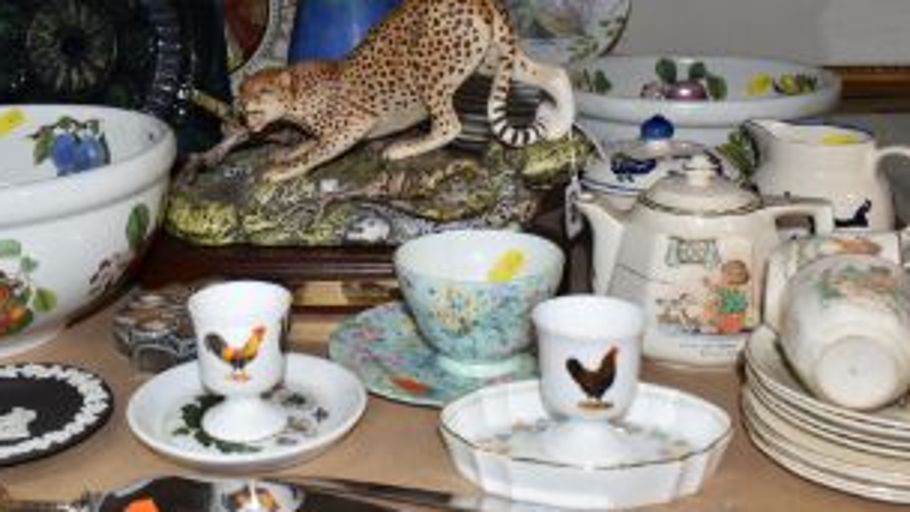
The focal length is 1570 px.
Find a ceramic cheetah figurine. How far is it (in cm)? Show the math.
Position in the image: (408, 82)
Endpoints: (240, 118), (558, 67)
Size in pixels = sqrt((558 - 240)**2 + (118 - 67)**2) = 322 px
Actual size ~ 18.4 cm
Depth = focal length * actual size / size in pixels = 1570 * 18.4 / 322 = 89.7 cm
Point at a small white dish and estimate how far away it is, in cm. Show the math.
Position in the image: (540, 477)
Endpoints: (444, 441), (722, 453)
Size in pixels = sqrt((722 - 444)**2 + (453 - 441)**2) = 278 px
Actual size ~ 12.3 cm
Depth = focal length * actual size / size in pixels = 1570 * 12.3 / 278 = 69.5 cm
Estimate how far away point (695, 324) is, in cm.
76.8
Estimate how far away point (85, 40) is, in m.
0.995
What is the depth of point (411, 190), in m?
0.872
